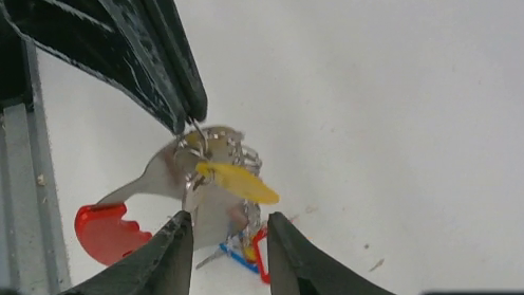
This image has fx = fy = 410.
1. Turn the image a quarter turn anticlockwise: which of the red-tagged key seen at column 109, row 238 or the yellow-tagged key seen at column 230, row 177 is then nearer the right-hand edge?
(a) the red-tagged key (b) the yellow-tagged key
(a)
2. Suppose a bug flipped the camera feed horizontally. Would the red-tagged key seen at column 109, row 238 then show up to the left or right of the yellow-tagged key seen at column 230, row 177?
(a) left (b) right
(b)
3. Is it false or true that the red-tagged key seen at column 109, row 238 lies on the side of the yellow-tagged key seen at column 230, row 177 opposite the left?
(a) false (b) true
(a)
